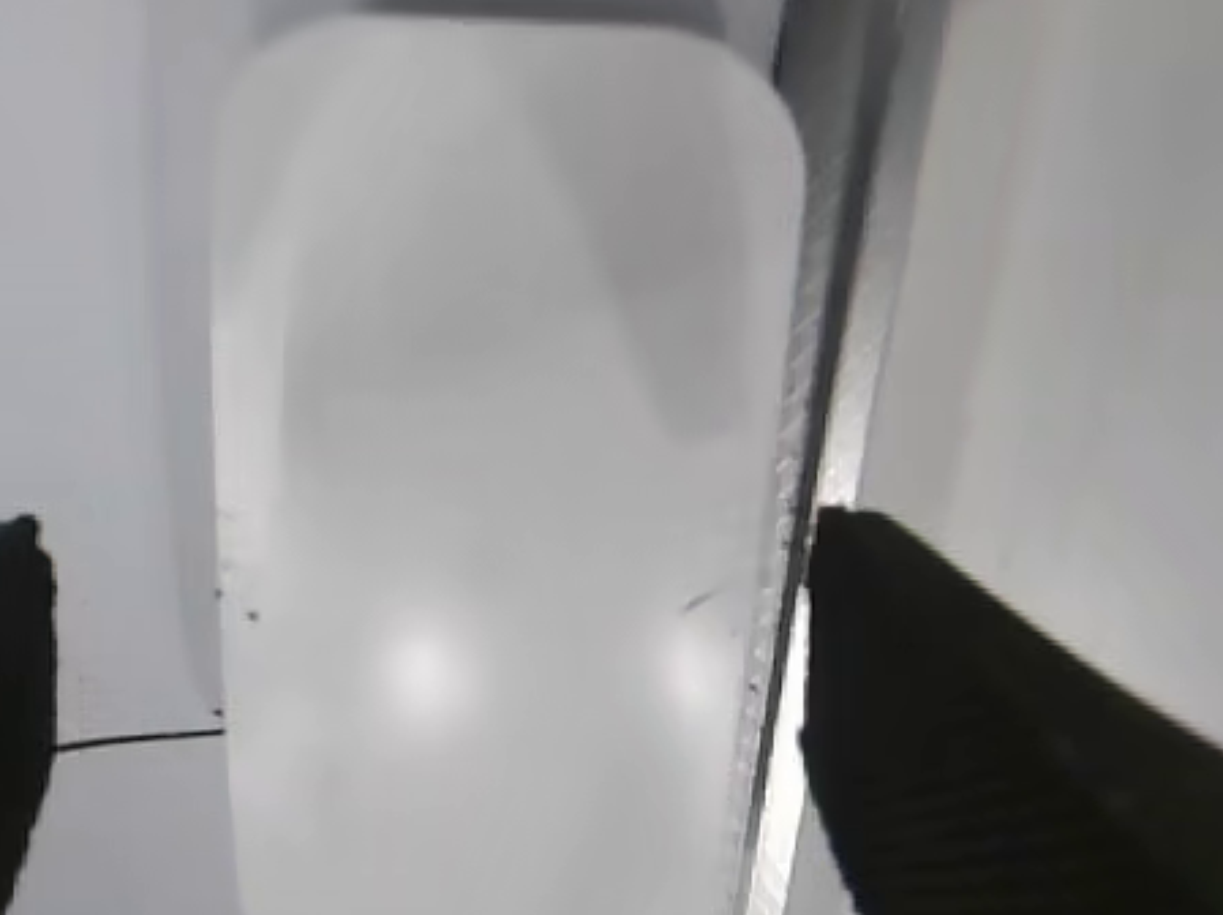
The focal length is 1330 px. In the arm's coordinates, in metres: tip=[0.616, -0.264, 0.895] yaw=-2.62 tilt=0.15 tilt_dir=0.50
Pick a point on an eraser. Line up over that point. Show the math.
Eraser: at (497, 507)
Spot straight below the gripper: (465, 396)
Gap right in the picture ≈ 0.004 m
Gap up in the picture ≈ -0.015 m
Picture right, in the arm's axes = (cos(yaw), sin(yaw)) = (cos(-2.62), sin(-2.62)) = (-0.867, -0.498)
Picture up, in the arm's axes = (-sin(yaw), cos(yaw)) = (0.498, -0.867)
Move = gap right * picture right + gap up * picture up = 0.004 * (-0.867, -0.498) + (-0.015) * (0.498, -0.867) = (-0.011, 0.011) m
New position = tip + move = (0.616, -0.264) + (-0.011, 0.011) = (0.605, -0.253) m
Length of the move = sqrt((-0.011)^2 + 0.011^2) = 0.016 m
Lined up before moving (within 0.02 m)? 0.016 < 0.02, so yes
